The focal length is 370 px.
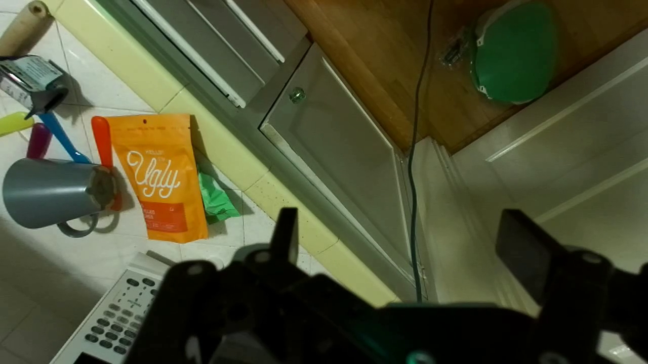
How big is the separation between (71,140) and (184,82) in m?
0.195

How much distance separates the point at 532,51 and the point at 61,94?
1.066 meters

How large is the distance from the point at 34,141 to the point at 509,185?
1.118 meters

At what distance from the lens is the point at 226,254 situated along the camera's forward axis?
1.999ft

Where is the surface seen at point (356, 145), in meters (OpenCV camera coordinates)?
(0.077, -0.100, 0.969)

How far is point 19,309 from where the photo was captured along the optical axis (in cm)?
67.9

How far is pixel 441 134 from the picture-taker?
4.609 feet

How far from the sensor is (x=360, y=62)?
4.216 ft

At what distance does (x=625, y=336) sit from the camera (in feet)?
0.377

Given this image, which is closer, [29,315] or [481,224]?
[29,315]

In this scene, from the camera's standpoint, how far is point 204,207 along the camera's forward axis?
1.673 ft

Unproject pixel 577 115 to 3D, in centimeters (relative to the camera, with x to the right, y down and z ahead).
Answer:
(75.5, -20.8, 112.4)

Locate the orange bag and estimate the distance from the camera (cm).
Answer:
[161, 177], 50.0 cm

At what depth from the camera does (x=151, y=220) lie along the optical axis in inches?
20.63

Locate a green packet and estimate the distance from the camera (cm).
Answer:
[216,199], 50.6 cm

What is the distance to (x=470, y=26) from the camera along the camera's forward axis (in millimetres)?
1172

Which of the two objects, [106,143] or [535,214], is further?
[535,214]
